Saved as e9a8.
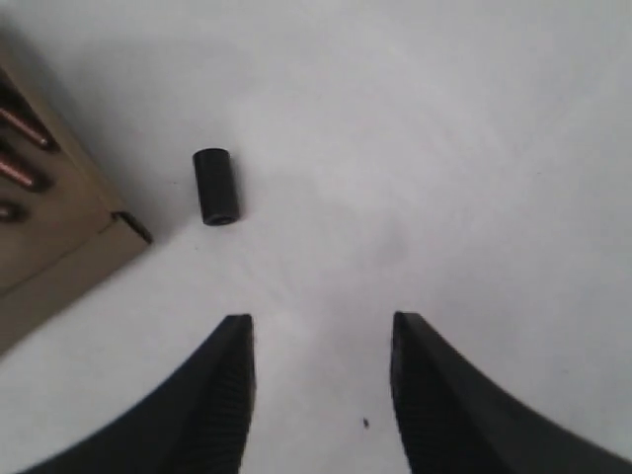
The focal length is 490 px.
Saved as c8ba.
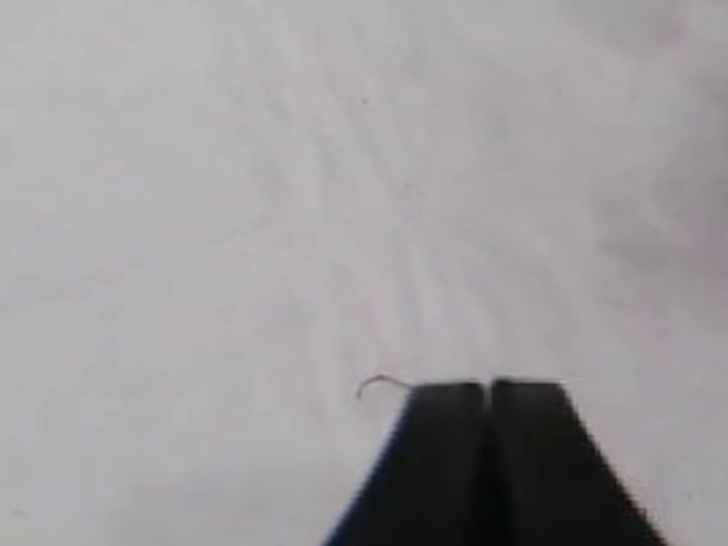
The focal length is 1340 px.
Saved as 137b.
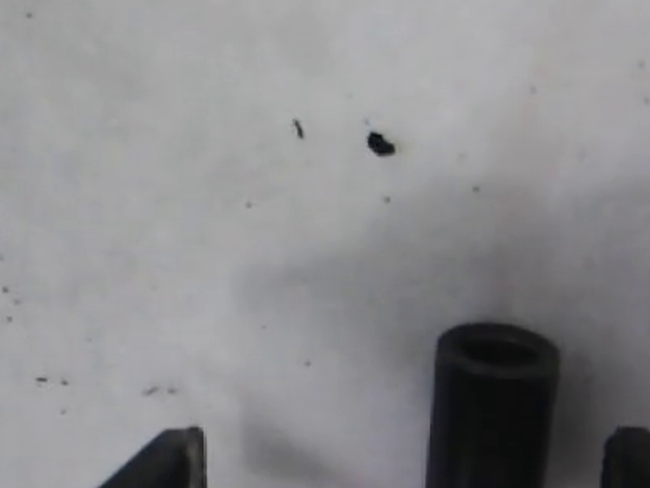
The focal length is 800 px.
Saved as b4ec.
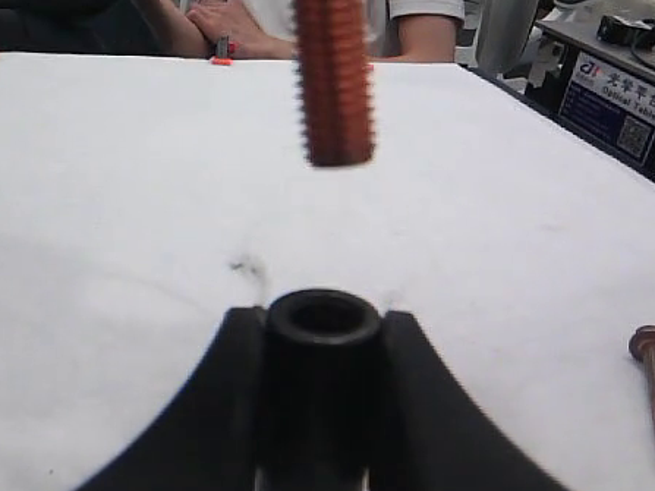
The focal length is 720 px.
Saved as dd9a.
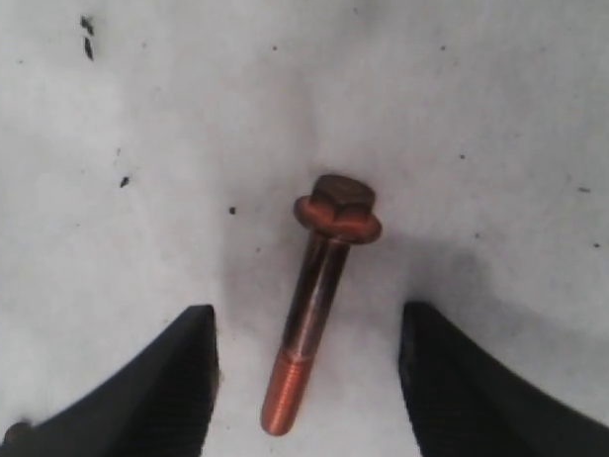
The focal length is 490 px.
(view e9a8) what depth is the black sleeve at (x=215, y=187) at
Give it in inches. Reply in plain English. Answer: Approximately 9.8 inches.
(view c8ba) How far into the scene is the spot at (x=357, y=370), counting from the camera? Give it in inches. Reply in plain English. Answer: Estimated at 10.7 inches.
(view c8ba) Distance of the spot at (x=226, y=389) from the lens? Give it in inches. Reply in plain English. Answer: Around 10.6 inches.
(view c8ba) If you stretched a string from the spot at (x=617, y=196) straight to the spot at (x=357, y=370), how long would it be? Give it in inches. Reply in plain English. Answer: The distance is about 2.9 inches.
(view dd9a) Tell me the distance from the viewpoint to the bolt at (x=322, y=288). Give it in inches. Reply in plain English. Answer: Around 5.0 inches.
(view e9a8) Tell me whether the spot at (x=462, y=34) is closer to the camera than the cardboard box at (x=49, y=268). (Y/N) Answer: N
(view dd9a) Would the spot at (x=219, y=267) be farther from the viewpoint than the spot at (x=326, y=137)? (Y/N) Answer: Y
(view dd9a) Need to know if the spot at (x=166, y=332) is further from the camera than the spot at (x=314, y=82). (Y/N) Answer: N
